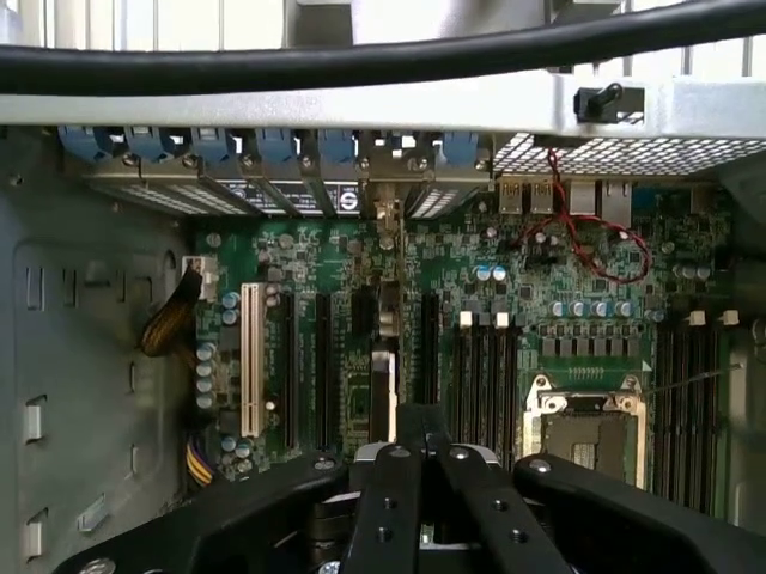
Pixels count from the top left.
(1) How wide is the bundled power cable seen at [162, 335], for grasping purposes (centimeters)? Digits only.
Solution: 1.4
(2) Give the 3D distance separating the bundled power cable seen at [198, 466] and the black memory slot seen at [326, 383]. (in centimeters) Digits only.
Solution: 8.0
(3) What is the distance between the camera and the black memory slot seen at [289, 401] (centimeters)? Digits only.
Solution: 27.1
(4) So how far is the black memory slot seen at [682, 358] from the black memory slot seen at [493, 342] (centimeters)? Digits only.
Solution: 11.8
